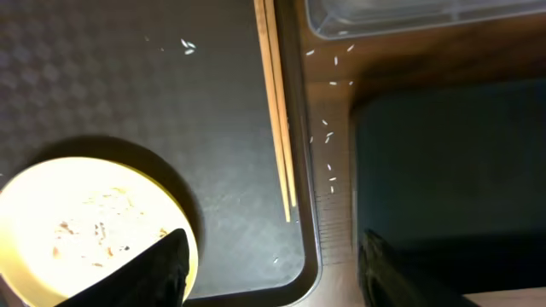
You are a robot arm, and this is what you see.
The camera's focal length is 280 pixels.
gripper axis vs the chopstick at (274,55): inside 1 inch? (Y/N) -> N
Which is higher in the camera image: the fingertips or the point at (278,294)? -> the fingertips
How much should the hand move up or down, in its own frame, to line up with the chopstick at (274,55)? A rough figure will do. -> up by 5 centimetres
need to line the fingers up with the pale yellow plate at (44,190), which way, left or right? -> left
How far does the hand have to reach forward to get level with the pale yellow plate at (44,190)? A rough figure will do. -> 14 centimetres
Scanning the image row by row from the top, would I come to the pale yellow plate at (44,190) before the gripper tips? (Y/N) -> Y
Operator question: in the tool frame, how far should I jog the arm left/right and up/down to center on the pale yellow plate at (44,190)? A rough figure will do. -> left by 21 centimetres / down by 6 centimetres
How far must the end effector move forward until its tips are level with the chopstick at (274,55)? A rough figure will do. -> 17 centimetres
